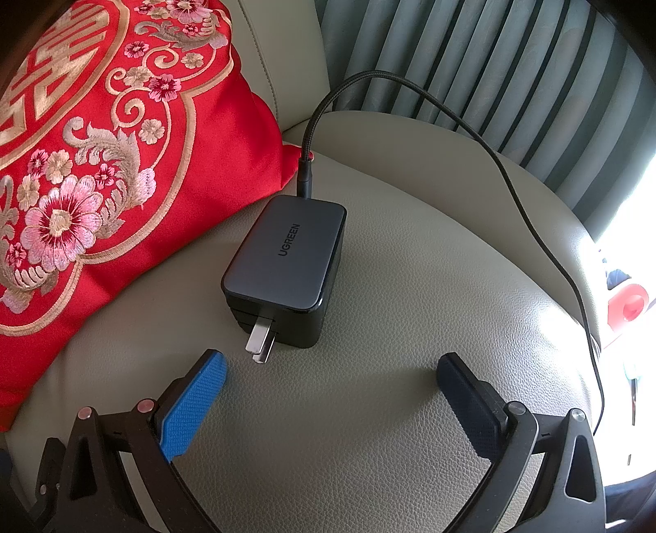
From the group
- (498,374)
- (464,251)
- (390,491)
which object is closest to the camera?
(390,491)

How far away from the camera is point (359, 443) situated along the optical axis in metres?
0.094

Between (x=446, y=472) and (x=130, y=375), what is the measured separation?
6.70 inches

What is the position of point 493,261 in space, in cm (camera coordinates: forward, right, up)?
(16.6, 12.6, 1.5)

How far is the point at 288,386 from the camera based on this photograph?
10.9 cm

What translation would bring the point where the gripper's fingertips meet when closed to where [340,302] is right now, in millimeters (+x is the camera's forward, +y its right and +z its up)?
(8, 5, 25)

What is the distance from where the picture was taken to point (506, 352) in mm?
120

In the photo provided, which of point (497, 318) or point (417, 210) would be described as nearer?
point (497, 318)

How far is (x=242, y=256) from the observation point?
0.105 metres

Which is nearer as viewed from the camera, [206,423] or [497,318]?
[206,423]

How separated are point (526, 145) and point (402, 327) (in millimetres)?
723

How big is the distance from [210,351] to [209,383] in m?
0.015

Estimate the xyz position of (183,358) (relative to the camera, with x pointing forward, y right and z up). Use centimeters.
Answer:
(11.4, -7.7, -4.1)

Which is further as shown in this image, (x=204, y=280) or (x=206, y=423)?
(x=204, y=280)

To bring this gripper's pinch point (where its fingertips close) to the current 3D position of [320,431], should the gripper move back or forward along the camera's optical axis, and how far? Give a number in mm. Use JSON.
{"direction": "back", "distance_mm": 33}

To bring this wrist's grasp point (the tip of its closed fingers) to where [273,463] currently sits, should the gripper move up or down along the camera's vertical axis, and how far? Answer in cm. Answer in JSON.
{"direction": "down", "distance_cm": 4.2}

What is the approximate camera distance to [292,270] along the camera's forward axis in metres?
0.102

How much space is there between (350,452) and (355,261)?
10.7 centimetres

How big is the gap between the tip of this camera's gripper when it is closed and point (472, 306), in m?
0.090

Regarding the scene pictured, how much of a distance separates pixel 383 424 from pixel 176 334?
117 mm

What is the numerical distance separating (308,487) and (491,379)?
0.107m

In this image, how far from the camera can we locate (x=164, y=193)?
0.132m

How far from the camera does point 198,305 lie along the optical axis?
13.3cm

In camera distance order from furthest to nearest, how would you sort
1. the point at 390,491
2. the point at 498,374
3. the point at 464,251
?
the point at 464,251, the point at 498,374, the point at 390,491

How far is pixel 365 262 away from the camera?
0.155 metres

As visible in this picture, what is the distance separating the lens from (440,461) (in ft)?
0.286

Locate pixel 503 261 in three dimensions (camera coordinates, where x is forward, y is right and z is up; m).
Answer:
(0.168, 0.138, 0.015)
